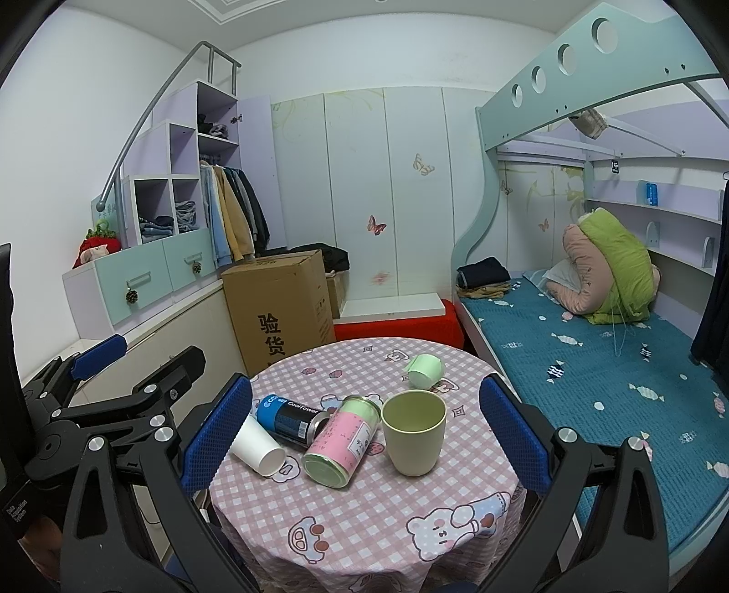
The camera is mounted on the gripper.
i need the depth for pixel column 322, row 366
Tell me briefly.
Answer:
Pixel column 322, row 366 is at a depth of 63 cm.
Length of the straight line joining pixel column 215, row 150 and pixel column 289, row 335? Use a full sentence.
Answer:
The segment joining pixel column 215, row 150 and pixel column 289, row 335 has a length of 136 cm.
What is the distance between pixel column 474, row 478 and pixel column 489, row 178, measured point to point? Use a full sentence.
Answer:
Pixel column 474, row 478 and pixel column 489, row 178 are 182 cm apart.
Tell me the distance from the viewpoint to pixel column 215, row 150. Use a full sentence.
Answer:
Judging by eye, pixel column 215, row 150 is 153 cm from the camera.
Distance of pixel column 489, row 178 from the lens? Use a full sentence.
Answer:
From the viewpoint of this photo, pixel column 489, row 178 is 162 cm away.
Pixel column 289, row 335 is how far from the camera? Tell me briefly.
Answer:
Pixel column 289, row 335 sits 131 cm from the camera.
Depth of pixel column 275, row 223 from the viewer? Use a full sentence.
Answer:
Judging by eye, pixel column 275, row 223 is 181 cm from the camera.
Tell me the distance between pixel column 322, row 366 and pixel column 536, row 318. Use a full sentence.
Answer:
The segment joining pixel column 322, row 366 and pixel column 536, row 318 has a length of 119 cm.
